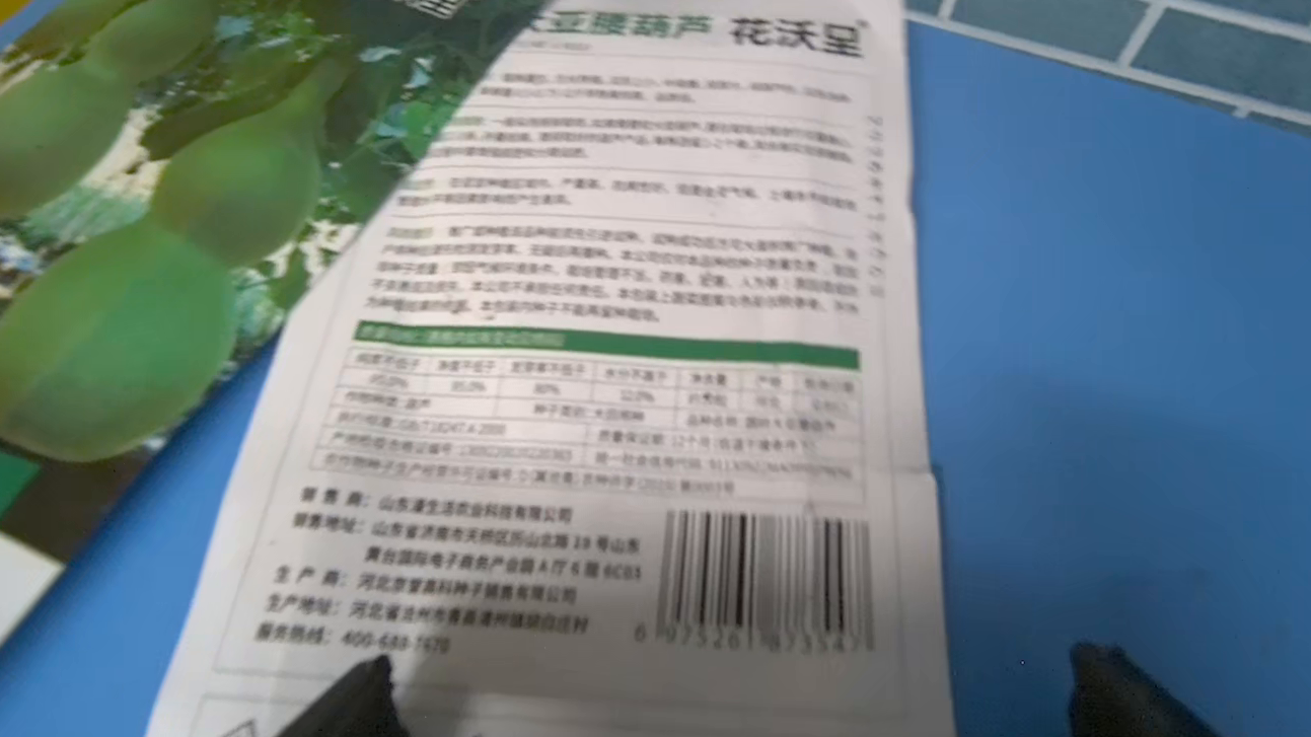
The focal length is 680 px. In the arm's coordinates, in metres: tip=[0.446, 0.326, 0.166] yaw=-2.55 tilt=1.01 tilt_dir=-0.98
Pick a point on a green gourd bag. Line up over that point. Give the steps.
Green gourd bag: at (83, 249)
Where the gripper would land: (721, 684)
Offset right in the picture ≈ -0.121 m
Offset up in the picture ≈ 0.067 m
Picture right, in the arm's axes = (cos(yaw), sin(yaw)) = (cos(-2.55), sin(-2.55)) = (-0.830, -0.558)
Picture up, in the arm's axes = (-sin(yaw), cos(yaw)) = (0.558, -0.830)
Move = offset right * picture right + offset up * picture up = -0.121 * (-0.830, -0.558) + 0.067 * (0.558, -0.830) = (0.138, 0.012) m
Target = tip + move = (0.446, 0.326) + (0.138, 0.012) = (0.584, 0.338) m
Length of the move = sqrt(0.138^2 + 0.012^2) = 0.139 m
Lined up before the move (within 0.02 m)? 0.139 >= 0.02, so no
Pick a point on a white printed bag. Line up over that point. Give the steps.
White printed bag: at (630, 315)
Where the gripper would land: (721, 684)
Offset right in the picture ≈ -0.017 m
Offset up in the picture ≈ 0.056 m
Picture right, in the arm's axes = (cos(yaw), sin(yaw)) = (cos(-2.55), sin(-2.55)) = (-0.830, -0.558)
Picture up, in the arm's axes = (-sin(yaw), cos(yaw)) = (0.558, -0.830)
Move = offset right * picture right + offset up * picture up = -0.017 * (-0.830, -0.558) + 0.056 * (0.558, -0.830) = (0.045, -0.037) m
Target = tip + move = (0.446, 0.326) + (0.045, -0.037) = (0.491, 0.289) m
Length of the move = sqrt(0.045^2 + (-0.037)^2) = 0.058 m
Lined up before the move (within 0.02 m)? 0.058 >= 0.02, so no
